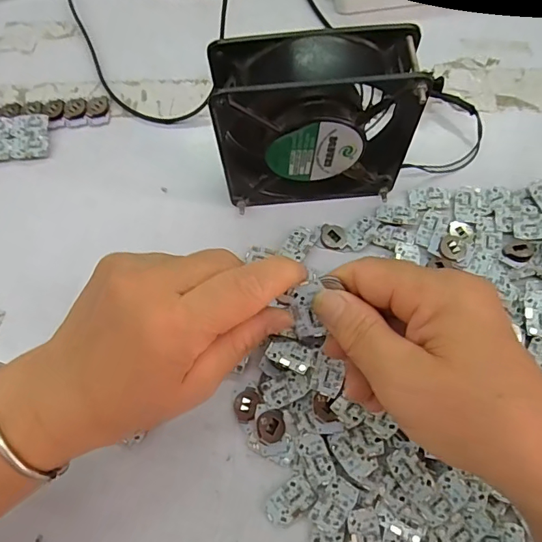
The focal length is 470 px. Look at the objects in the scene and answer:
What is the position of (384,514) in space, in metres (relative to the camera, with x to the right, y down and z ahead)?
(0.065, 0.140, 0.271)

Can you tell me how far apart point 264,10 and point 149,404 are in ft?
1.242

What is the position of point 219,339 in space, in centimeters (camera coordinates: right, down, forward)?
(-2.3, 3.0, 21.0)

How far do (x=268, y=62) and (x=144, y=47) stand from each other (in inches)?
7.78

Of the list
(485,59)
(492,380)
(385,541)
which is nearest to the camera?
(492,380)

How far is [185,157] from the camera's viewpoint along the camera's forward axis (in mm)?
374

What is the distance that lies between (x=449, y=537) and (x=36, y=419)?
0.743 ft

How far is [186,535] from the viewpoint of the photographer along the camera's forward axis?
27.9 cm

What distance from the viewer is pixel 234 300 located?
0.629ft

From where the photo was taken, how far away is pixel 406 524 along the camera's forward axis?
0.269m

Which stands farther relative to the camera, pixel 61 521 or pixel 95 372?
pixel 61 521

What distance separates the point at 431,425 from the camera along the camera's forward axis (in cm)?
17.9

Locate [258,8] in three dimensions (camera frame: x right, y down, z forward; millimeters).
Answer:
(-11, -241, 433)

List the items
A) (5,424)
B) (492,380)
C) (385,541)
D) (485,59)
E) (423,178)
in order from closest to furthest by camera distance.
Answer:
(492,380), (5,424), (385,541), (423,178), (485,59)

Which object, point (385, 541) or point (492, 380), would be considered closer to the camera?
point (492, 380)

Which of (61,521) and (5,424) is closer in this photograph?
(5,424)

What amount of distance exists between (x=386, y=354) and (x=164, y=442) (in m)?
0.172

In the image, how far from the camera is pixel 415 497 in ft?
0.852

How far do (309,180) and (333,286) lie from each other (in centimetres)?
12.4

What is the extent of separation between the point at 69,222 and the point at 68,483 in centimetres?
18.3

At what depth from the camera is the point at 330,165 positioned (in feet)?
1.023

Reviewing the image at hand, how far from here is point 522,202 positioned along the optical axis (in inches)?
13.24

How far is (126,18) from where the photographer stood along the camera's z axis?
1.391 feet
